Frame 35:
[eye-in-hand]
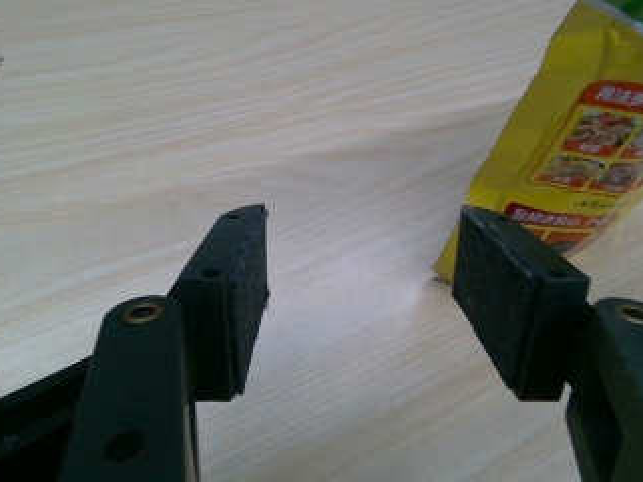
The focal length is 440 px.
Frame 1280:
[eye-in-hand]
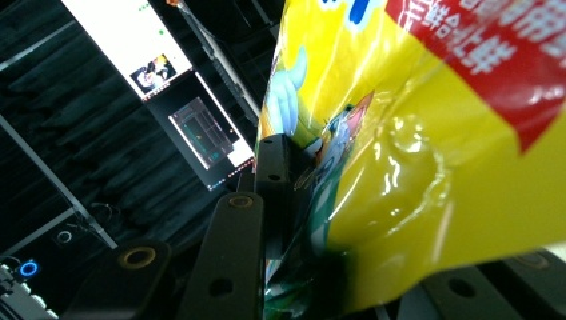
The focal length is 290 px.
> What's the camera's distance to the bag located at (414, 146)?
5.4cm.
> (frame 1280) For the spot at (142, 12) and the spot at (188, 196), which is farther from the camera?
The spot at (188, 196).
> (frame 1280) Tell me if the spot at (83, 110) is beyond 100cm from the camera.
Yes.
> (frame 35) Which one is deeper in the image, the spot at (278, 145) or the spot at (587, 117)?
The spot at (278, 145).
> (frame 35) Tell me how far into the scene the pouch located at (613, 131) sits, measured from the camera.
11.2cm.
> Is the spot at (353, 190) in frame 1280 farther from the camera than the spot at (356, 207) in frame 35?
No.
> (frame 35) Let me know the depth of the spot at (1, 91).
22.6cm.
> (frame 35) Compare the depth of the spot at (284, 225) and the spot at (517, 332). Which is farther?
The spot at (284, 225).
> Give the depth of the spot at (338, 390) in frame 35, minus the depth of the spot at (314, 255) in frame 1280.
7.4cm.
